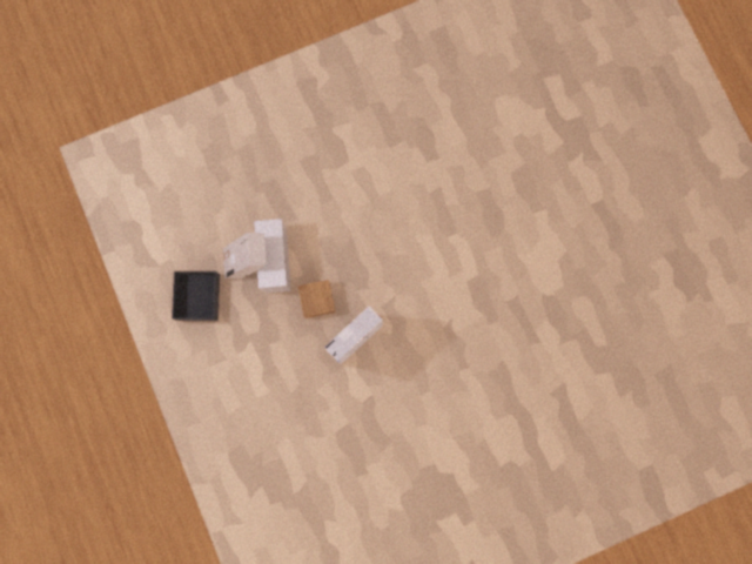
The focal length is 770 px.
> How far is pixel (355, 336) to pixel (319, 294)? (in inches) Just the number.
4.7
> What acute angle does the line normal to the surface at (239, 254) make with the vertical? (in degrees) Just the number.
61
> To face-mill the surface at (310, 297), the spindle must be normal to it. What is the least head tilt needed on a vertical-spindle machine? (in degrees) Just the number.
0
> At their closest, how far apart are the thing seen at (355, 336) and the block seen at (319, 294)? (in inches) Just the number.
1.4
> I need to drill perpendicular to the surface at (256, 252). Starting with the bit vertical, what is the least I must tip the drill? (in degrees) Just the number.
29
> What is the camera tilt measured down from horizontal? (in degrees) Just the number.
82
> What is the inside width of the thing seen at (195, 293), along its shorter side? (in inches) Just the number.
2.3
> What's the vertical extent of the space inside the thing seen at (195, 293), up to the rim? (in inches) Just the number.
1.1
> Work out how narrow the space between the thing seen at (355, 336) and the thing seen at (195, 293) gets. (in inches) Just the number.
6.9
